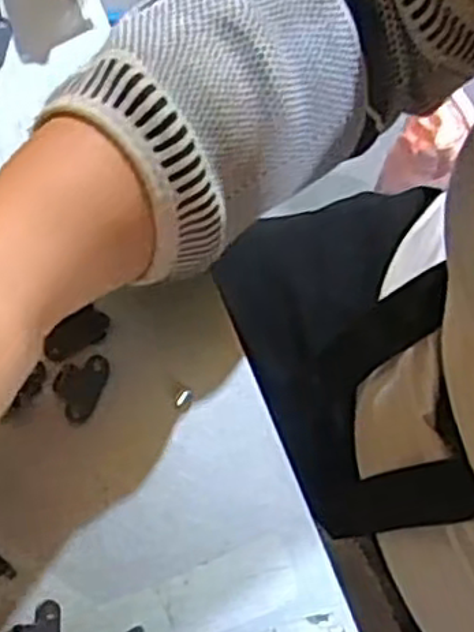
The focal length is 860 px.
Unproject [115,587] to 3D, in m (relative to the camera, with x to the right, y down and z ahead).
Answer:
(-0.045, 0.101, 0.309)

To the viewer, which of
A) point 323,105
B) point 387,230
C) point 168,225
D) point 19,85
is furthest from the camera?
point 387,230

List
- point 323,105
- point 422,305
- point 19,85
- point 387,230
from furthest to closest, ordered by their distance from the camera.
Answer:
point 387,230
point 422,305
point 19,85
point 323,105

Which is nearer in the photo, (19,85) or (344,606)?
(344,606)

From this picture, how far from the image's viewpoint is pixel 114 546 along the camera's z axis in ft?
1.032

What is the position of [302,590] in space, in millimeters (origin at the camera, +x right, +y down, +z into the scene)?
(24, 102, 314)

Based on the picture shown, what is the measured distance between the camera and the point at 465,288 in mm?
382

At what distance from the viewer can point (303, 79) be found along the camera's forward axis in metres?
0.309

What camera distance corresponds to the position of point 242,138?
0.299m

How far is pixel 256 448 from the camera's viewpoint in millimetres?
334

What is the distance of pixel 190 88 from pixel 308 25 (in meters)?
0.054

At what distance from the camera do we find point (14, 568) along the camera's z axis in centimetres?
30.7

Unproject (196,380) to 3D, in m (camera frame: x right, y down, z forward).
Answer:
(-0.017, 0.026, 0.342)

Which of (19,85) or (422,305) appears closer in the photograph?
(19,85)

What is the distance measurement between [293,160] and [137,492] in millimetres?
138

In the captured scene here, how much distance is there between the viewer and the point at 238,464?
0.331 metres

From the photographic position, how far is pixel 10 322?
0.760 ft

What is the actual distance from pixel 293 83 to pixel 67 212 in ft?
0.327

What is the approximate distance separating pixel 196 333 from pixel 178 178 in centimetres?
8.8

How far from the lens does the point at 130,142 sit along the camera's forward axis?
10.54 inches

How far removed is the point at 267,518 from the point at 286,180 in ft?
0.419

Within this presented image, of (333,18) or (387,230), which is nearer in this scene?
(333,18)

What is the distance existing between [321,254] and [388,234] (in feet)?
0.150
